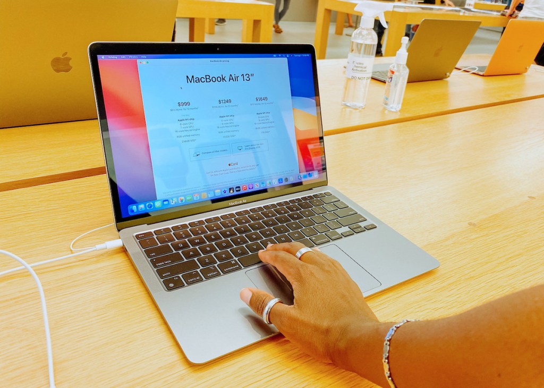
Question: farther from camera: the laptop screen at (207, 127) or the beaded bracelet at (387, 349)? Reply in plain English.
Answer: The laptop screen is further away.

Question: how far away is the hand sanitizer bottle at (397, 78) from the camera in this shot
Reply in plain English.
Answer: Its depth is about 113.0 cm.

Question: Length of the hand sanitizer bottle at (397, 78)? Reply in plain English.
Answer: 15.2 cm end to end.

